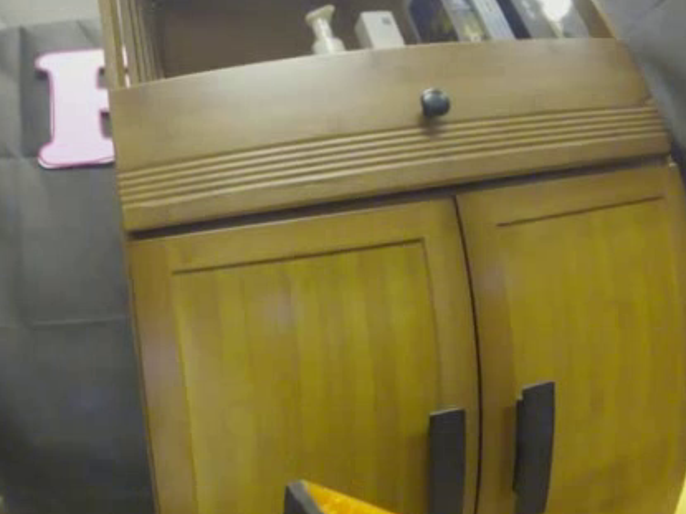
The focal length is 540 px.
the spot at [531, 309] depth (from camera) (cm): 43.3
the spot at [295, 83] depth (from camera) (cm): 44.0
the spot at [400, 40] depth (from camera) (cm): 81.9
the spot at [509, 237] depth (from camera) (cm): 43.9
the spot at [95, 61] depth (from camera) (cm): 110.3
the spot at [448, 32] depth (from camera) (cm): 75.8
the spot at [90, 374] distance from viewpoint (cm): 91.0
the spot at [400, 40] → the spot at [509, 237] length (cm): 53.6
